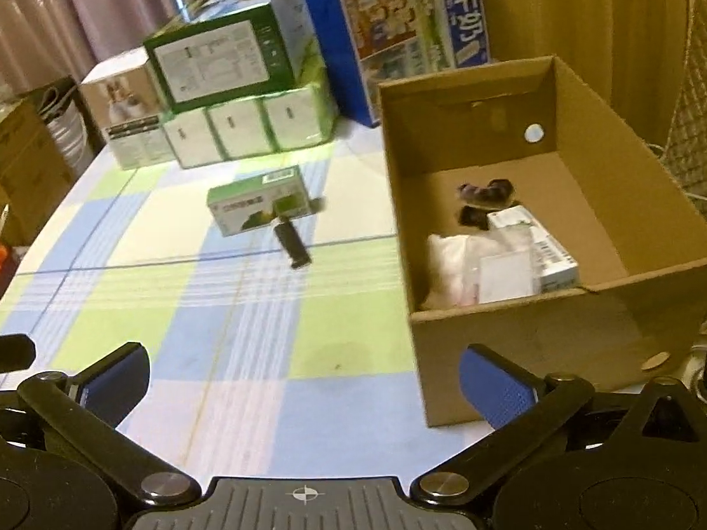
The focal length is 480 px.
> Does the green box at column 243, row 204 stretch wider than 3cm?
Yep.
> How long do you think the green box at column 243, row 204 is? A rough figure will do.
Around 12cm long.
> Next: the brown cardboard box at column 649, row 256 or the blue carton, which is closer to the camera?
Looks like the brown cardboard box.
